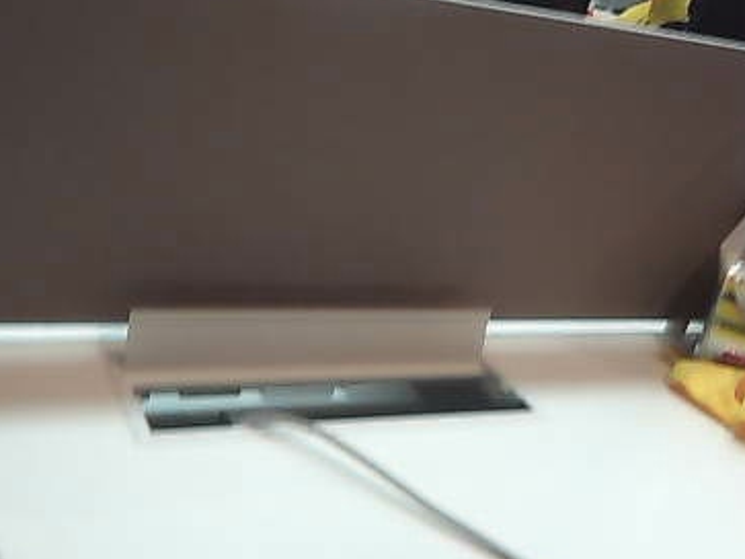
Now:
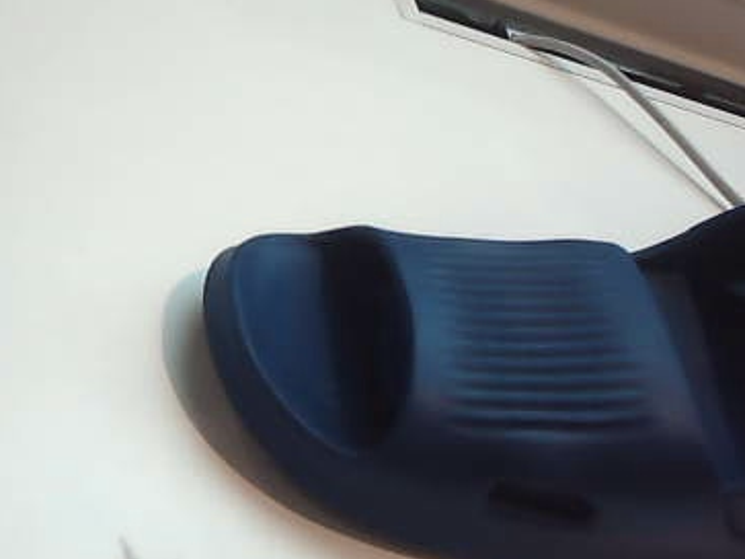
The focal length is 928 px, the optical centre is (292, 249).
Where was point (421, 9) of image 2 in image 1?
[154, 427]
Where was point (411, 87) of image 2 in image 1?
[151, 519]
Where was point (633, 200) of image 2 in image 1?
[354, 550]
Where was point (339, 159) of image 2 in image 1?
out of view
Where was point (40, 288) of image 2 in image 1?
out of view
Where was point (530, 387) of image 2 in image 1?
out of view
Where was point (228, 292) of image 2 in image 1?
out of view
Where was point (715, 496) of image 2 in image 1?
out of view
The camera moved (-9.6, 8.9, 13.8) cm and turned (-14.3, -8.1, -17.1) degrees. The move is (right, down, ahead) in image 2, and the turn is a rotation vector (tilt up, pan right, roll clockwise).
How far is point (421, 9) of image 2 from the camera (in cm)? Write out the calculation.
Same point in image 1: (154, 427)
Lens distortion: small
Without the rotation = (154, 427) rotated by (14.3, 8.1, 17.1) degrees = (275, 168)
Parallax in y = 168 - 9 = 159 px
Pixels from centre = 168 - 249 = -81 px
Depth = (focal length * move down - pixels from centre * move ahead) / parallax = (928 * 8.9 - (-81) * 13.8) / 159 = (8259.2 - (-1117.8)) / 159 = 9377 / 159 = 59.0 cm
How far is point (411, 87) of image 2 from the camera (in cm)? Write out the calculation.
Same point in image 1: (151, 519)
Lens distortion: small
Without the rotation = (151, 519) rotated by (14.3, 8.1, 17.1) degrees = (249, 250)
Parallax in y = 250 - 87 = 163 px
Pixels from centre = 250 - 249 = 1 px
Depth = (focal length * move down - pixels from centre * move ahead) / parallax = (928 * 8.9 - 1 * 13.8) / 163 = (8259.2 - 13.8) / 163 = 8245.4 / 163 = 50.6 cm
